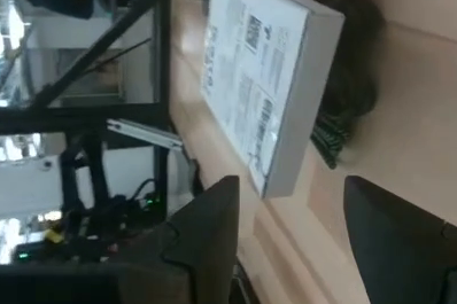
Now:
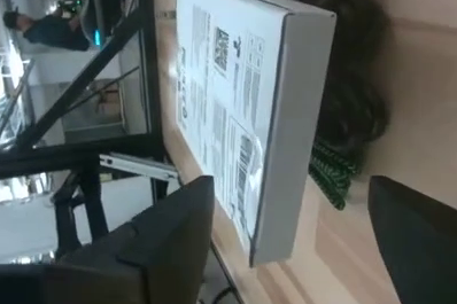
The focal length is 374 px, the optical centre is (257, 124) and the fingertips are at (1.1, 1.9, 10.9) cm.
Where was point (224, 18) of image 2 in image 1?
[258, 9]
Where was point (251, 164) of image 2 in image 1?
[271, 121]
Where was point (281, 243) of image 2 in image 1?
[286, 185]
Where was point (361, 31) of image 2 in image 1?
[362, 29]
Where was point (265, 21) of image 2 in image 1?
[292, 16]
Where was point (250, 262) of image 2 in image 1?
[263, 194]
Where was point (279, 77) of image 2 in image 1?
[299, 59]
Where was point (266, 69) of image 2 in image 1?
[290, 51]
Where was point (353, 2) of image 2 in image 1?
[358, 6]
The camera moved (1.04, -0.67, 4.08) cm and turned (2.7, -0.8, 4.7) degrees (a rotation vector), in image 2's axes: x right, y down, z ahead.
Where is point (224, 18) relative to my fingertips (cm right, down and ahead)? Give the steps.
Same point in image 1: (258, 9)
Lens distortion: small
Corrected for the turn = (258, 9) rotated by (-2.7, 0.8, -4.7) degrees = (255, 28)
Parallax in x = 255 − 224 = 31 px
Pixels from centre = 255 − 257 = -2 px
Depth = (focal length × move right − pixels from centre × move ahead) ÷ parallax = (374 × 1.04 − (-2) × 4.08) ÷ 31 = (388.96 − (-8.16)) ÷ 31 = 397.12 ÷ 31 = 12.8 cm
Right of the camera = (x − centre x) × depth ÷ focal length = (224 − 257) × 12.8 ÷ 374 = -1.1 cm
Down from the camera = (y − centre y) × depth ÷ focal length = (18 − 124) × 12.8 ÷ 374 = -3.6 cm
From the fingertips = (right, down, depth) − fingertips = (-1.1, -3.6, 12.8) − (1.1, 1.9, 10.9) = (-2.2, -5.5, 1.9) cm
If I closed now, would that point be between the fingertips? no
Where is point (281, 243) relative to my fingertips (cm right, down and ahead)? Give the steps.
Same point in image 1: (286, 185)
Lens distortion: small
Corrected for the turn = (286, 185) rotated by (-2.7, 0.8, -4.7) degrees = (297, 200)
Parallax in y = 200 − 243 = -43 px
Pixels from centre = 200 − 124 = 76 px
Depth = (focal length × move down − pixels from centre × move ahead) ÷ parallax = (374 × (-0.67) − 76 × 4.08) ÷ (-43) = (-250.58 − 310.08) ÷ (-43) = -560.66 ÷ (-43) = 13.0 cm
Right of the camera = (x − centre x) × depth ÷ focal length = (281 − 257) × 13.0 ÷ 374 = 0.8 cm
Down from the camera = (y − centre y) × depth ÷ focal length = (243 − 124) × 13.0 ÷ 374 = 4.1 cm
From the fingertips = (right, down, depth) − fingertips = (0.8, 4.1, 13.0) − (1.1, 1.9, 10.9) = (-0.3, 2.2, 2.1) cm
If I closed now, would that point be between the fingertips? no
